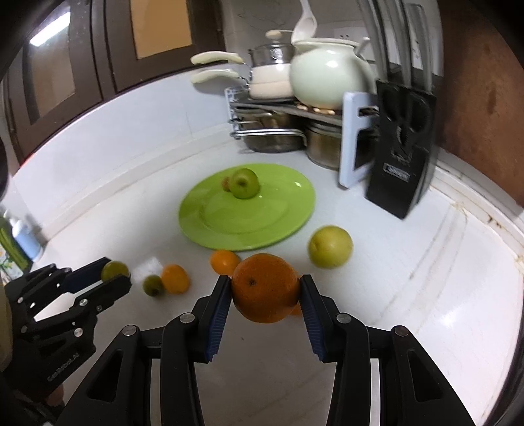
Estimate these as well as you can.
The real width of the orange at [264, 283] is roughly 3.8 cm.
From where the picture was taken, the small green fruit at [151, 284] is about 20.9 cm away.
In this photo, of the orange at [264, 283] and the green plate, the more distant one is the green plate.
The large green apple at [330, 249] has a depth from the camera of 20.2 cm.
